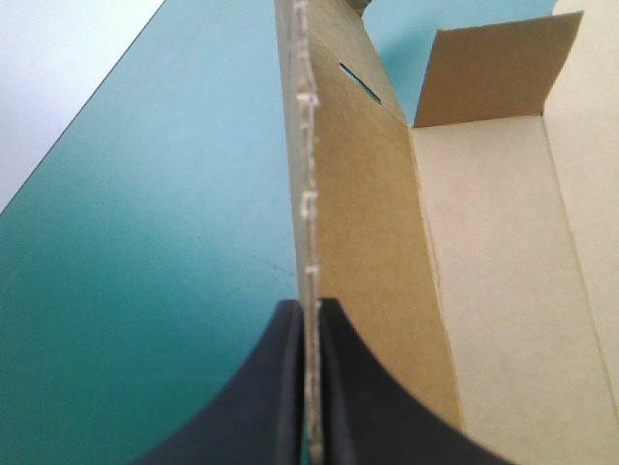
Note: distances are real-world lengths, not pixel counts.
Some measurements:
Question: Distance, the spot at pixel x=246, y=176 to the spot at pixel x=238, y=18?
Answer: 6.0 inches

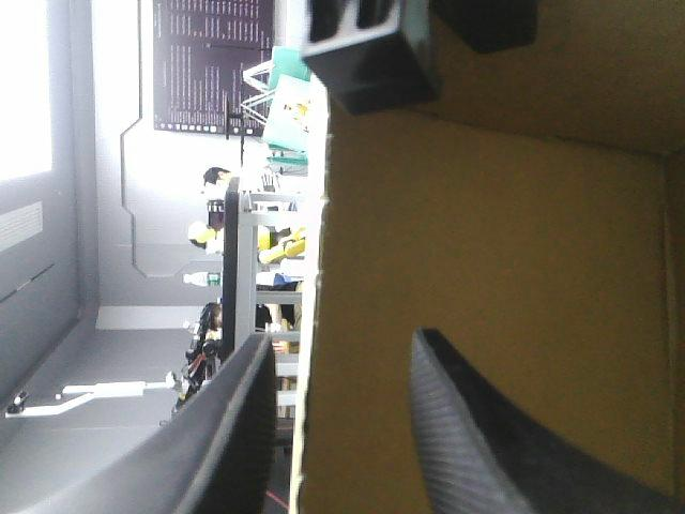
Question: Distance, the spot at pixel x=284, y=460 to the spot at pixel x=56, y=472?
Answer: 94.4 inches

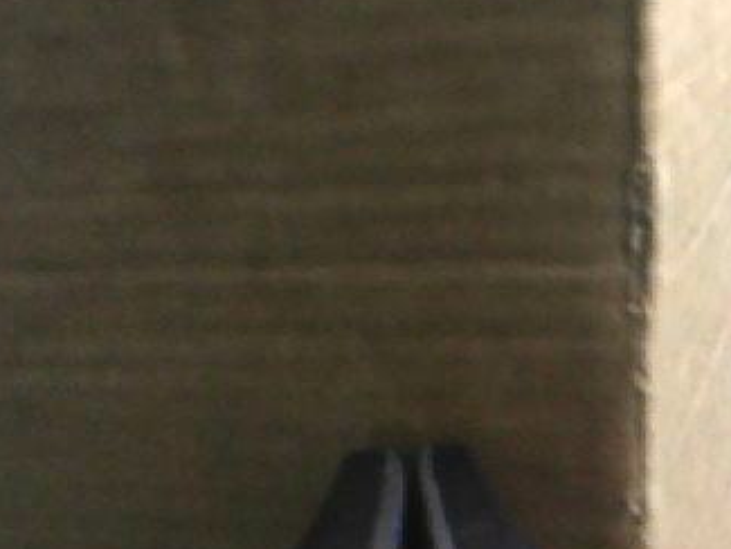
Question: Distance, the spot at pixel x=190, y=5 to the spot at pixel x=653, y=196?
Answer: 1.9 inches

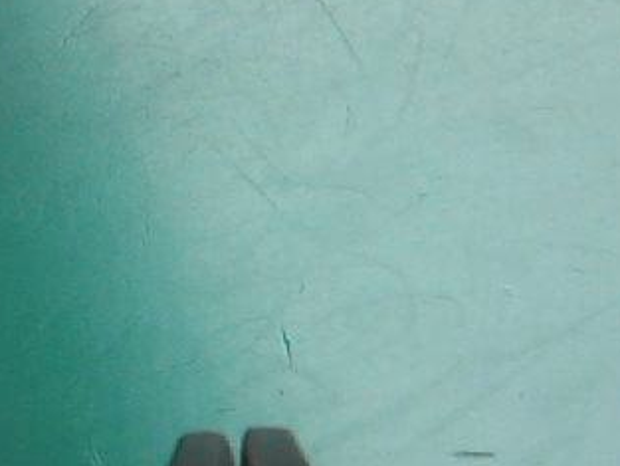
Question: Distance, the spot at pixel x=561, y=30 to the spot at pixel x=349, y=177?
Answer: 2.8 inches

